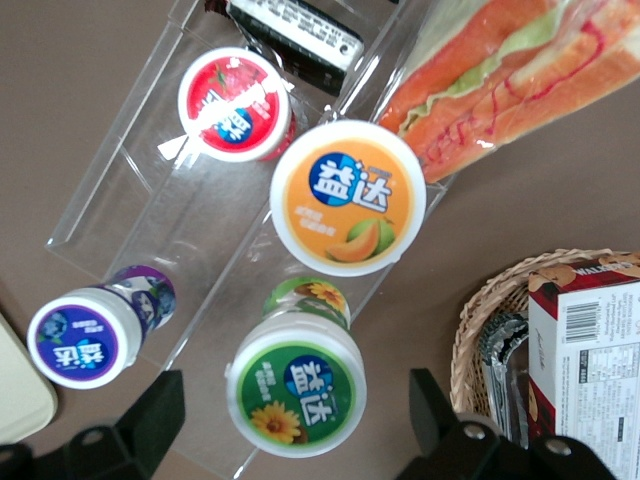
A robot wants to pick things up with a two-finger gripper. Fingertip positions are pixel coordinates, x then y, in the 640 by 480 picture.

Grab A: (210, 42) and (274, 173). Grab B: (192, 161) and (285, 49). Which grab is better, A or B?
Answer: B

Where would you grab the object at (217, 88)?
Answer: [[211, 172], [282, 54]]

